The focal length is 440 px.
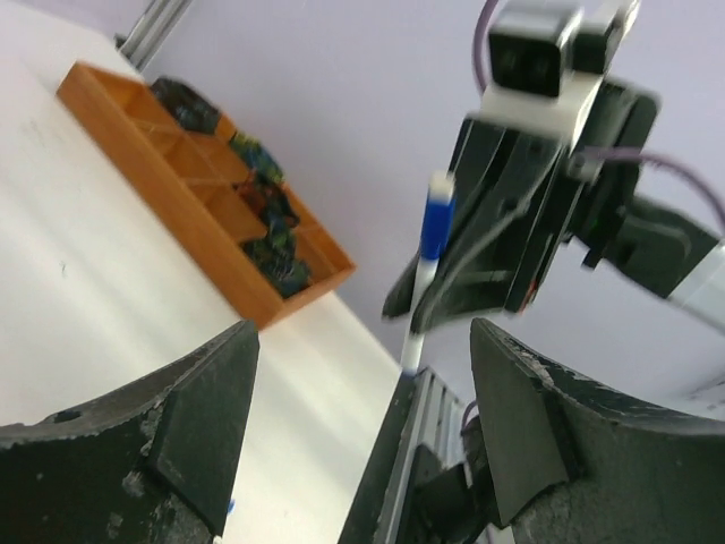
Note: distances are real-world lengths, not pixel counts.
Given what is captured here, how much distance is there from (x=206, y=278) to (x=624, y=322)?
1.971 feet

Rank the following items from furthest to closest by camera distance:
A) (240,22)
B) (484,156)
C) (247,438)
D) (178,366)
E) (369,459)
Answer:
(240,22) → (369,459) → (247,438) → (484,156) → (178,366)

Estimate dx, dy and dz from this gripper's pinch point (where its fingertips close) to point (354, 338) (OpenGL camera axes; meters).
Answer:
(-0.020, -0.077, -0.486)

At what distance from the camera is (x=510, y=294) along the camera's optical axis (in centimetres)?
25.3

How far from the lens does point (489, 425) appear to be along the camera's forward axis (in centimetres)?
12.4

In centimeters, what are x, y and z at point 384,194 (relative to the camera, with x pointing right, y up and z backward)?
(2.4, 12.1, -69.9)

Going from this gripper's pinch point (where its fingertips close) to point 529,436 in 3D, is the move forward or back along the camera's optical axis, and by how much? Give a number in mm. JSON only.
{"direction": "back", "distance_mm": 55}

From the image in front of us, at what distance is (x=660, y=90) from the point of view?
587 millimetres

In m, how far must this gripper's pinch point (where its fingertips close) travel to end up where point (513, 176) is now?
0.13

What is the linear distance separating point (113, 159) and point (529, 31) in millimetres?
436

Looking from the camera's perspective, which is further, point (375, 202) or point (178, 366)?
point (375, 202)

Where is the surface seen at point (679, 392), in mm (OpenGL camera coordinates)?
(475, -187, -671)

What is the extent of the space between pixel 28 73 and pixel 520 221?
0.53 meters

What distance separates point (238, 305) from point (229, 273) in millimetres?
34

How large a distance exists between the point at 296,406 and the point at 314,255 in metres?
0.23

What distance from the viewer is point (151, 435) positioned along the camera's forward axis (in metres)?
0.07

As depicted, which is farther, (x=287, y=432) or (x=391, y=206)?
(x=391, y=206)

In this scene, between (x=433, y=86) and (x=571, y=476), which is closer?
(x=571, y=476)

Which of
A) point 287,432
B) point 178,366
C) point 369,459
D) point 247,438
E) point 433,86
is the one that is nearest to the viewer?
point 178,366

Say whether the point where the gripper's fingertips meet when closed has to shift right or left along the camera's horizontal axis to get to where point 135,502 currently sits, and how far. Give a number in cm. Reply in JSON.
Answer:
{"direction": "left", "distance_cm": 3.5}

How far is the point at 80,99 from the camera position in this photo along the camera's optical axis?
0.47 meters

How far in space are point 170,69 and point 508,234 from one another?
0.72 metres

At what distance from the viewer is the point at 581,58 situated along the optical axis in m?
0.22

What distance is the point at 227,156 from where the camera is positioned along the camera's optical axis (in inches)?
24.08

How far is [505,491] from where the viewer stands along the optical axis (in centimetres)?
11.1

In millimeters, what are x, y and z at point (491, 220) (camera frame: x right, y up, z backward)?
(61, 26, -222)

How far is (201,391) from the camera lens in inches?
3.86
